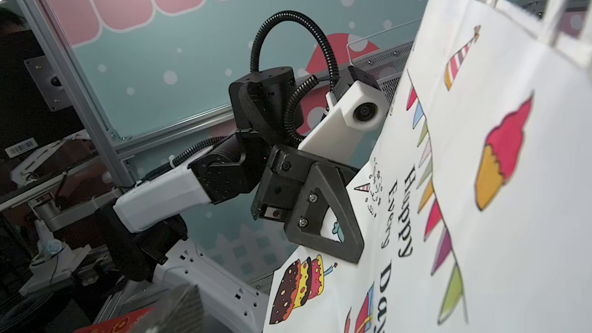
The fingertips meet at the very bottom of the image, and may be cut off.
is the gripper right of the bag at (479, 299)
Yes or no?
no
